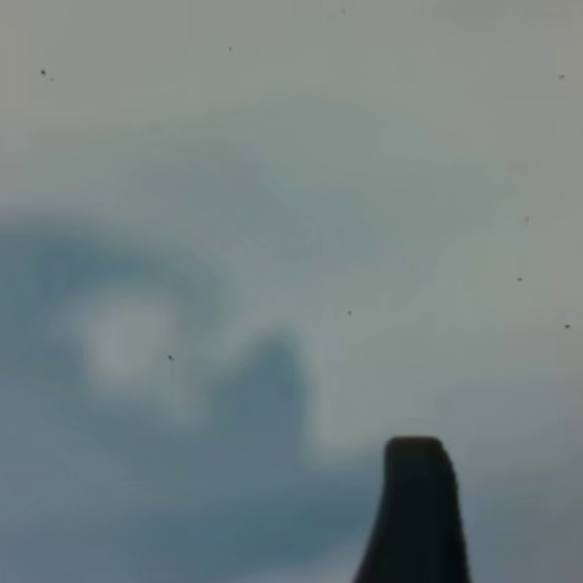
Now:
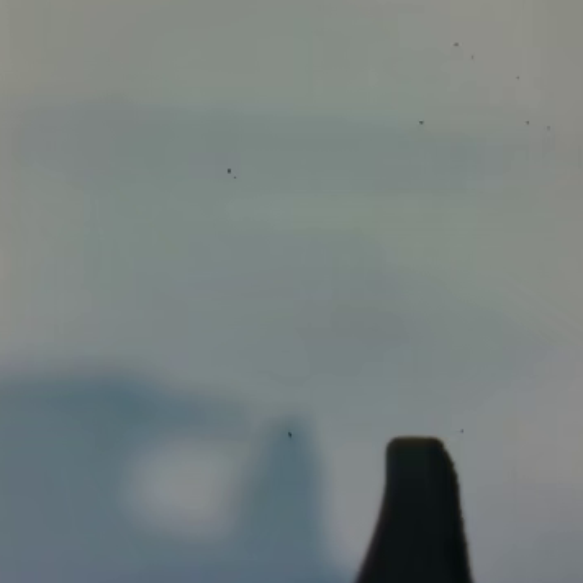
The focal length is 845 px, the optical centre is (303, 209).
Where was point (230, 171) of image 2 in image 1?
[83, 82]
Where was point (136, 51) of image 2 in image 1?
out of view
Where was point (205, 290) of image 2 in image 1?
[84, 224]
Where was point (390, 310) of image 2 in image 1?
[289, 202]
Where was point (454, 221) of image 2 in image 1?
[342, 90]
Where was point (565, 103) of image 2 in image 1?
out of view
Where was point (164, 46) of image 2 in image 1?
out of view
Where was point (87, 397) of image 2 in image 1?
out of view
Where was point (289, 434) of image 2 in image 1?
[205, 358]
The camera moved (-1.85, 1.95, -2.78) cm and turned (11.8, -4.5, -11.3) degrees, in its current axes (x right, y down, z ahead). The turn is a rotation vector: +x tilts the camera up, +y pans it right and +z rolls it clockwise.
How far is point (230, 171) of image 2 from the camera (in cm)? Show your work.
Same point in image 1: (83, 82)
Lens distortion: small
Corrected for the turn = (83, 82) rotated by (-11.8, 4.5, 11.3) degrees = (166, 224)
Shift in x = 166 − 230 = -64 px
Pixels from centre = 166 − 303 = -137 px
Depth = (focal length × move right − pixels from centre × move ahead) ÷ shift = (845 × (-1.85) − (-137) × (-2.78)) ÷ (-64) = (-1563.25 − 380.86) ÷ (-64) = -1944.11 ÷ (-64) = 30.4 cm
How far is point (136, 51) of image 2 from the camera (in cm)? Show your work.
Same point in image 1: out of view, so can't triangulate
Depth by eye ≈ 33.0 cm
